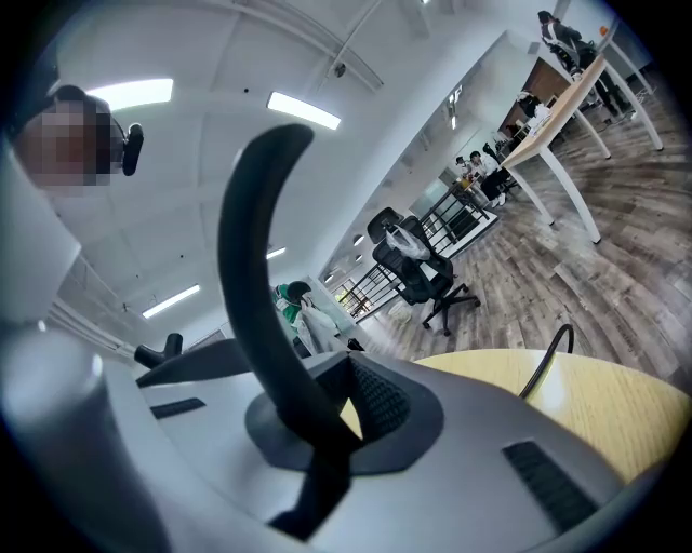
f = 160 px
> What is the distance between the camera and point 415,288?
4.6 feet
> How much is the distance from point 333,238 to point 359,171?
6.4 feet
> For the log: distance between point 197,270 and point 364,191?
14.7 feet
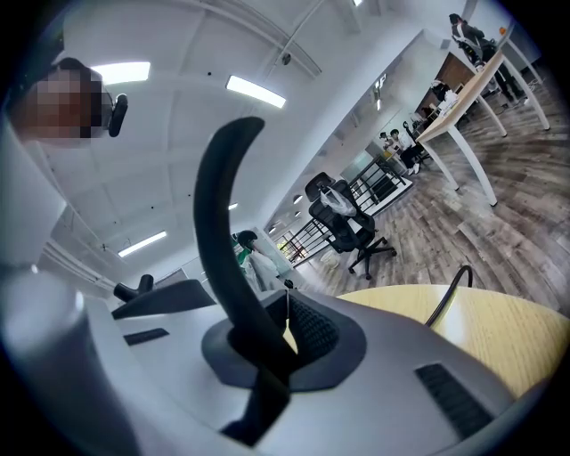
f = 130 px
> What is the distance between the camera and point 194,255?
12.5 feet
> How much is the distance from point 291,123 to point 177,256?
17.6 feet
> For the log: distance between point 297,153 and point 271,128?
3.5 feet
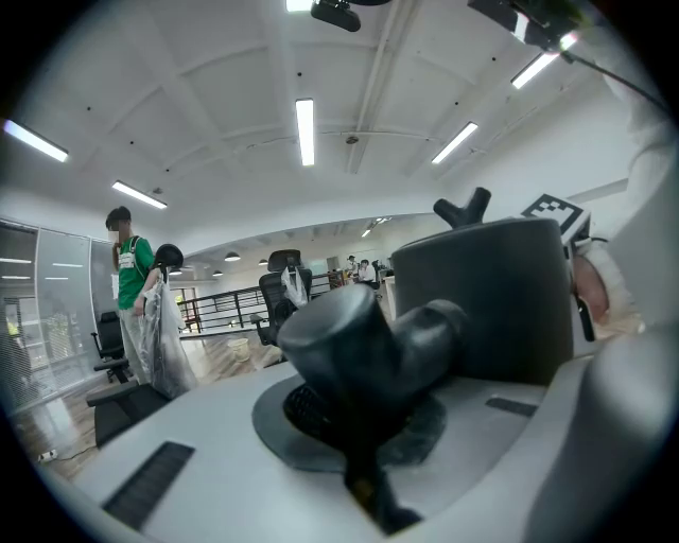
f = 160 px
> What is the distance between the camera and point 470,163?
9.7 feet
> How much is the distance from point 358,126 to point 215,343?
16.8 feet
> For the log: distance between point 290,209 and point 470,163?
15.6 feet
